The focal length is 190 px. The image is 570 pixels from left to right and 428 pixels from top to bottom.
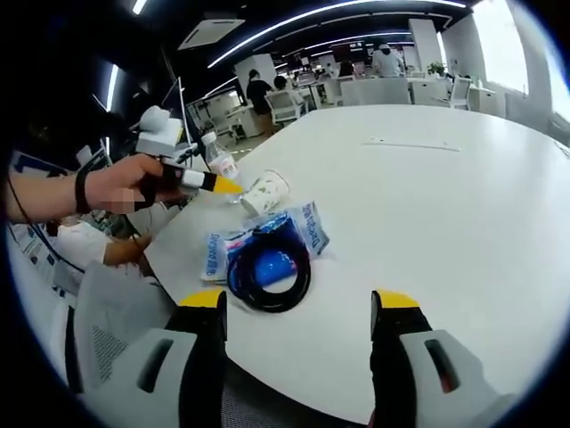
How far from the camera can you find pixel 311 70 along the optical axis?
2.874 meters

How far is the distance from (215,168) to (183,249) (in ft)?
0.631

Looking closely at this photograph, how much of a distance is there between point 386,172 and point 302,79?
11.543 ft

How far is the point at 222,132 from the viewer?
4.256m

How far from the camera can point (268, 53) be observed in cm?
410.9

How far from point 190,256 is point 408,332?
0.383 metres

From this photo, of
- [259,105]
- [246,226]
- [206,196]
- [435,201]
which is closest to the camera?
[435,201]

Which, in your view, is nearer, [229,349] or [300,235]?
[229,349]

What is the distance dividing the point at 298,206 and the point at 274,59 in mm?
5904

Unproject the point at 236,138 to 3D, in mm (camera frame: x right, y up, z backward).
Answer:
(-1397, 1735, -4305)

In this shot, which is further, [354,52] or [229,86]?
[229,86]

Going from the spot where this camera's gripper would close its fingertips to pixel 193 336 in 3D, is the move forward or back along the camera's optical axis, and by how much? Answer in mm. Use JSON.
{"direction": "back", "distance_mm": 71}

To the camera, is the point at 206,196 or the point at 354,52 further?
the point at 354,52

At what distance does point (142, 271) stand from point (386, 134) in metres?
1.046

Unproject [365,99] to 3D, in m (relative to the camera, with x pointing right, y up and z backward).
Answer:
(0.456, 0.685, -0.977)

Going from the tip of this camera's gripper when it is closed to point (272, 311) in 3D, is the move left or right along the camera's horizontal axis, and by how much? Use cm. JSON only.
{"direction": "left", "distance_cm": 3.7}

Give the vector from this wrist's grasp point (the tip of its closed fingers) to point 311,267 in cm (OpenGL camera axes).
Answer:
(1.3, -2.3, -11.6)

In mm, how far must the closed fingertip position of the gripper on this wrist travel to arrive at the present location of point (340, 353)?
100

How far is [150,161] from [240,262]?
0.193 m

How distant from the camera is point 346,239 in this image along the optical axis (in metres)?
0.262

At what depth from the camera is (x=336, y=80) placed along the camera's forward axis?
2264mm

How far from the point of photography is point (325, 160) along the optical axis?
1.552 ft

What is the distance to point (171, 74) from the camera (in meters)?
0.479

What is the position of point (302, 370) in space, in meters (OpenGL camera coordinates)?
(0.010, -0.165, -0.139)

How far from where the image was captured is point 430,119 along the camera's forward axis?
0.544 metres

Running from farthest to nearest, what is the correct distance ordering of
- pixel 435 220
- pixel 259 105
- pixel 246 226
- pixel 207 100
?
pixel 207 100 → pixel 259 105 → pixel 246 226 → pixel 435 220

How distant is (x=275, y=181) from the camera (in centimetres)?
34.8
